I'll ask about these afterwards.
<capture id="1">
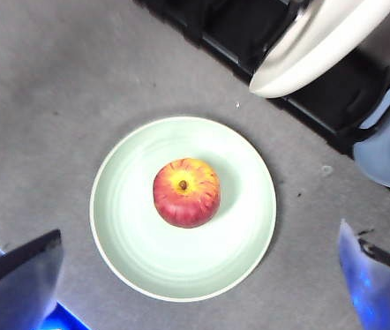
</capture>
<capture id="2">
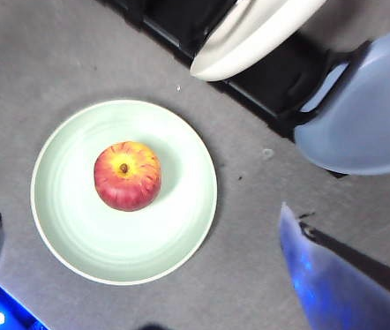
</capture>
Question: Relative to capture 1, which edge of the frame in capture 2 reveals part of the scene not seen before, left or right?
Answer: Right.

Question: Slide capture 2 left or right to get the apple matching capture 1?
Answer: Right.

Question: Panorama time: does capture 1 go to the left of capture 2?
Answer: Yes.

